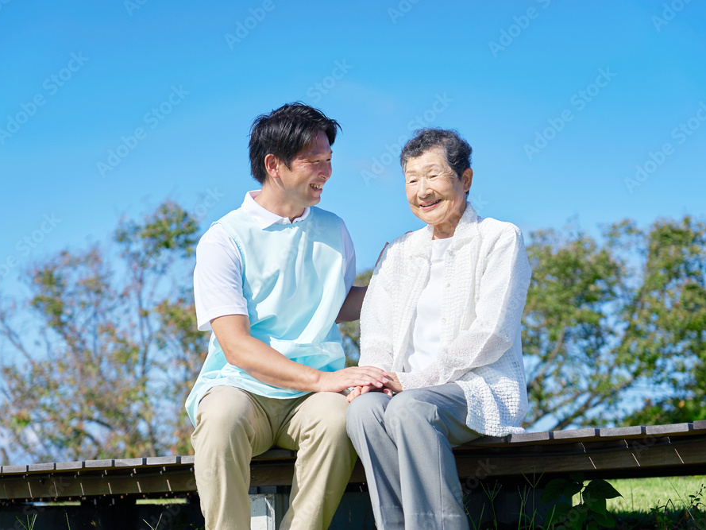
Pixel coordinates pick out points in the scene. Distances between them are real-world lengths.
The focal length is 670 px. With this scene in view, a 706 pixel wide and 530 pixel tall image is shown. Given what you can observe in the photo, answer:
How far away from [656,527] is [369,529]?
140cm

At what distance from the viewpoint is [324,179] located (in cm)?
321

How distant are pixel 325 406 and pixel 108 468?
133cm

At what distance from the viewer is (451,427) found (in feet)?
7.79

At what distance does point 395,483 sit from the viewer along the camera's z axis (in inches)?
90.3

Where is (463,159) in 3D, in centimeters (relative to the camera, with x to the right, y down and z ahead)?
(50, -48, 305)

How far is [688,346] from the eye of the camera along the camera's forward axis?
9.68 meters

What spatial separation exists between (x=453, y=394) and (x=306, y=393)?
0.67 m

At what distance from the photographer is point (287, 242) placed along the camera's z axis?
10.2 feet

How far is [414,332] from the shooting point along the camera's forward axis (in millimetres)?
2932

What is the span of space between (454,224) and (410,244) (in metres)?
0.23

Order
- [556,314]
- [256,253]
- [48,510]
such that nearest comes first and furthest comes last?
[256,253]
[48,510]
[556,314]

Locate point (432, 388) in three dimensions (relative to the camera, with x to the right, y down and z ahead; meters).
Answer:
(0.29, 0.44, 2.42)

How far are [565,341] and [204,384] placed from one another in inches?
327

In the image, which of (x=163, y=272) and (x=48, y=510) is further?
(x=163, y=272)

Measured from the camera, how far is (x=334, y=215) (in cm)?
343

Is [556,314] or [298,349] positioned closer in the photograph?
[298,349]

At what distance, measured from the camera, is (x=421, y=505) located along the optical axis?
7.17 feet

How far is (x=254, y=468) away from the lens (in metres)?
3.19

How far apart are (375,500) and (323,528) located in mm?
337

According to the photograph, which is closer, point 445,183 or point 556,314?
point 445,183

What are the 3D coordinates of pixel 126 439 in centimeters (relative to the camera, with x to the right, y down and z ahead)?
(-320, 246, 951)

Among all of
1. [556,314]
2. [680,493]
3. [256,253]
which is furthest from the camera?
[556,314]
